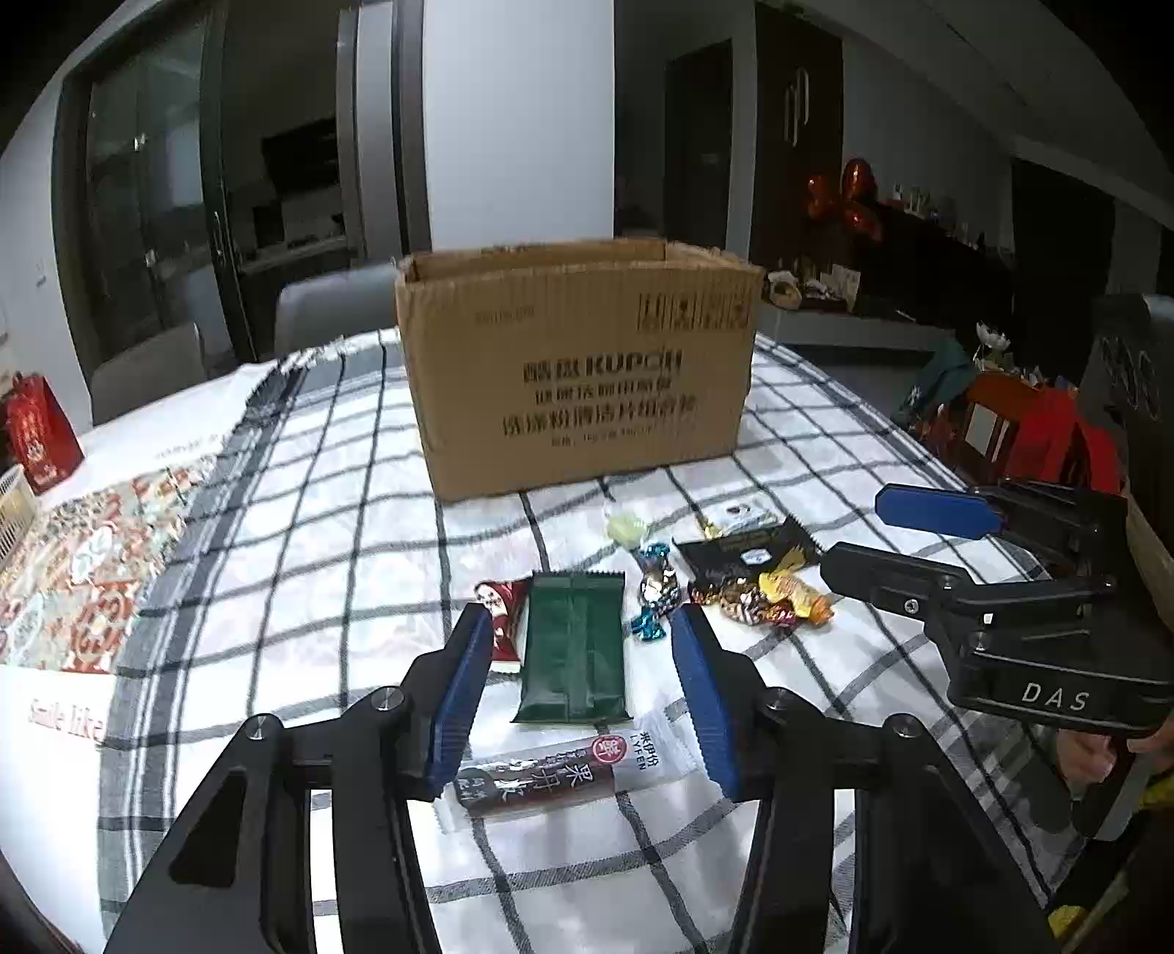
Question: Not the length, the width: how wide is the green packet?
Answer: Something like 0.046 m.

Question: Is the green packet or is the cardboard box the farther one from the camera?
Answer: Looks like the cardboard box.

